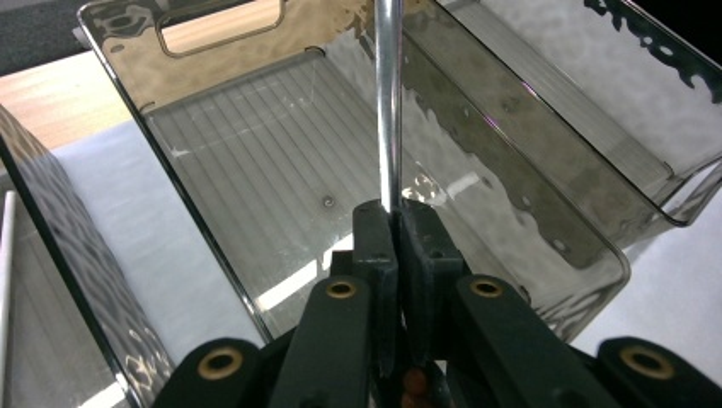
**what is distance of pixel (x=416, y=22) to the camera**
10.1in

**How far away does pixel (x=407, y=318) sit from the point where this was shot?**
3.3in

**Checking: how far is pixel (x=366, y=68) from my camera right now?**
10.9in

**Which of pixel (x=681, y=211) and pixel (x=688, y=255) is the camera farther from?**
pixel (x=688, y=255)

